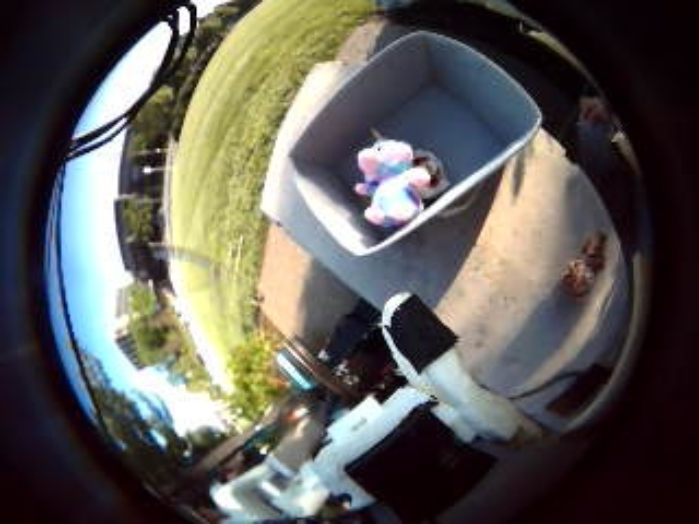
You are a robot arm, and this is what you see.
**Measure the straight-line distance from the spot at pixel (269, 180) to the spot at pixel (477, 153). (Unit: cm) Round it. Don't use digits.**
Sixty-two centimetres

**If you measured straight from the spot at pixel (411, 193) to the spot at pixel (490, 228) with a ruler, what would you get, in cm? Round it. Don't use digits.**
Twenty centimetres

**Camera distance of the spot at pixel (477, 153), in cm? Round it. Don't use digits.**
Twenty-three centimetres

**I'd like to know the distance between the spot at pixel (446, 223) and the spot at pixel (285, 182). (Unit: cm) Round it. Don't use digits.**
Forty-nine centimetres

